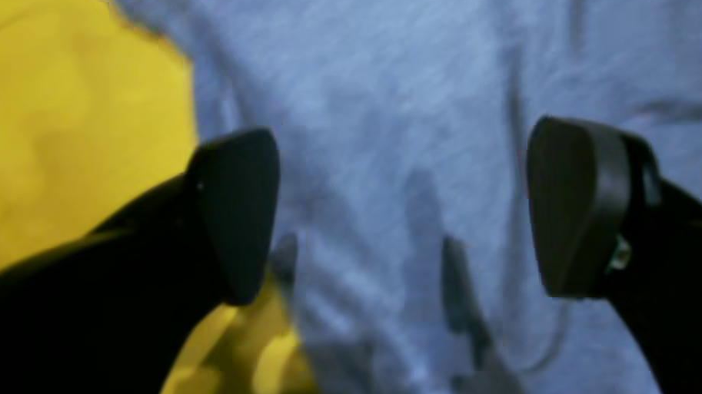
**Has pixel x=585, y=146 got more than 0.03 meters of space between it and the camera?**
yes

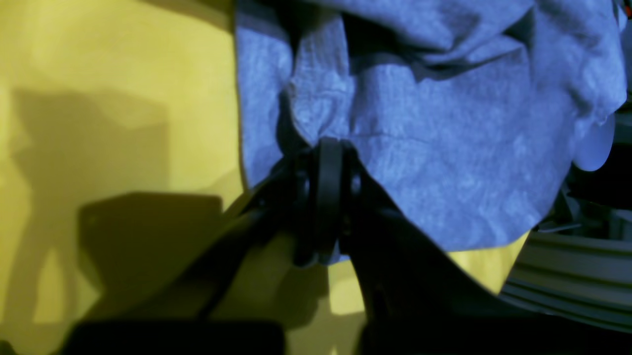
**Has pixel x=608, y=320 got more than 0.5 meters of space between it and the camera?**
no

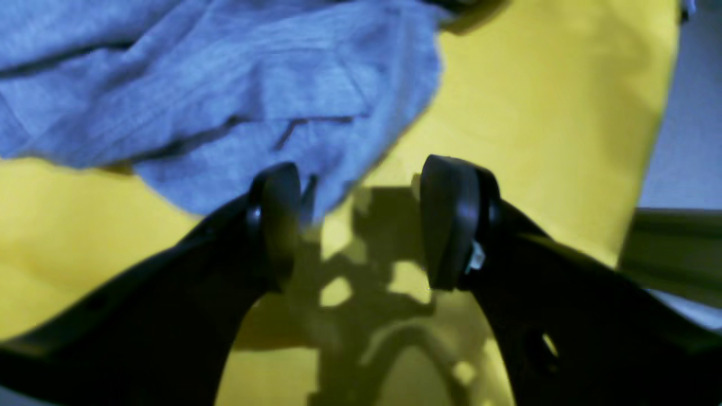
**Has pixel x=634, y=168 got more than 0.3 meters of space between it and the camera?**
no

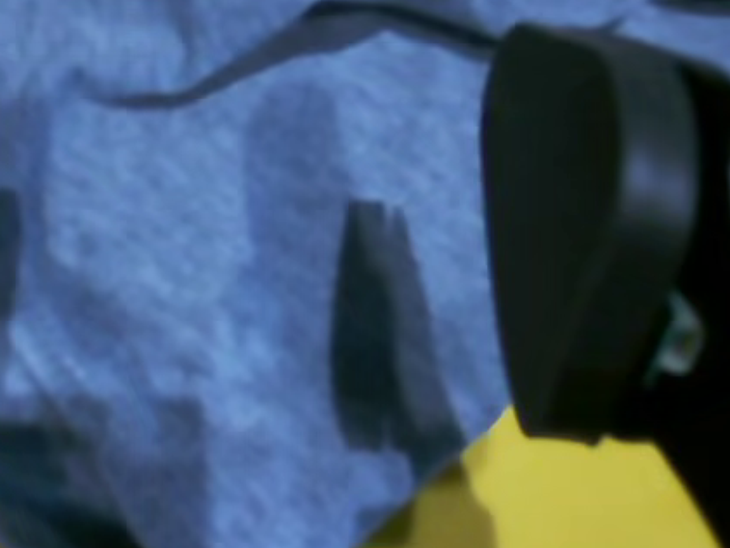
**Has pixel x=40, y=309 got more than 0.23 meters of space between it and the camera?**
no

